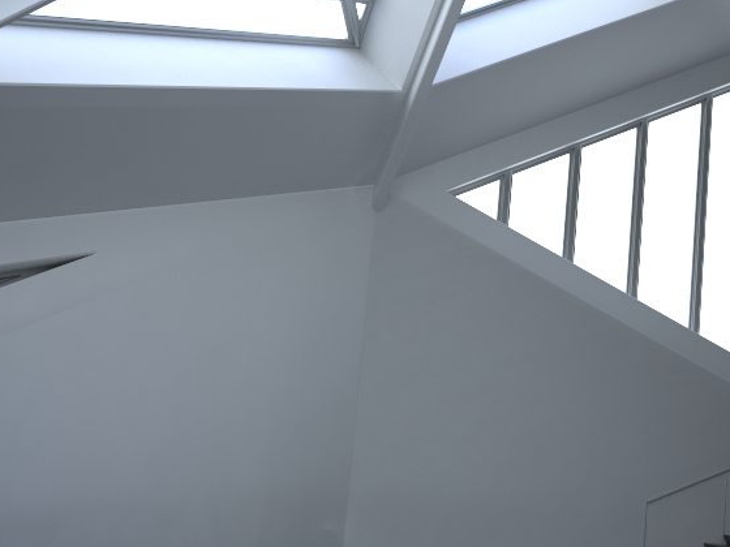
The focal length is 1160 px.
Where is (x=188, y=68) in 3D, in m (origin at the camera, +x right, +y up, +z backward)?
(-2.11, 2.45, -13.86)

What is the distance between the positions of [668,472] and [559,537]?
230 cm

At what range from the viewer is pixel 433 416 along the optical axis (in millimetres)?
18839

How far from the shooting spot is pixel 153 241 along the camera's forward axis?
48.3ft

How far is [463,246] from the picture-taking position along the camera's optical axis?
19363 mm

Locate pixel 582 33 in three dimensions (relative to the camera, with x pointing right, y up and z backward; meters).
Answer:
(3.43, 3.80, -18.44)

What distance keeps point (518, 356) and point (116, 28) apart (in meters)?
9.07

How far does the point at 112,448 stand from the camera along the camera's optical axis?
45.7ft

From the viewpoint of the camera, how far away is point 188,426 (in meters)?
15.1

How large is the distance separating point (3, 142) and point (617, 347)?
11.6 m

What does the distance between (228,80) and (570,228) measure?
8.35m

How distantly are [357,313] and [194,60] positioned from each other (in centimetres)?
583

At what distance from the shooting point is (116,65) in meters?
12.9

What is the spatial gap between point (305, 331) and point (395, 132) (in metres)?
3.39

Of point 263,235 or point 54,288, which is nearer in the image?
point 54,288

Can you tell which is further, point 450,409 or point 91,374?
point 450,409

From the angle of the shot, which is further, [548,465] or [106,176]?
[548,465]

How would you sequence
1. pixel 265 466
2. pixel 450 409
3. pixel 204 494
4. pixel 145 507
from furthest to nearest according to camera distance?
pixel 450 409 → pixel 265 466 → pixel 204 494 → pixel 145 507

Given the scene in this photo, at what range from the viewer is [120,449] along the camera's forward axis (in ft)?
46.1

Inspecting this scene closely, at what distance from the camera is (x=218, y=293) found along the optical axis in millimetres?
15645

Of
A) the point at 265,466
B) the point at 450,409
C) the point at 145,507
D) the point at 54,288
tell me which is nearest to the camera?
the point at 54,288

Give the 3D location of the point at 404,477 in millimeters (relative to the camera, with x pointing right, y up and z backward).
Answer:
(641, -3295, -18574)

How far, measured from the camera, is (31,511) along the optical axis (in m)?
12.9
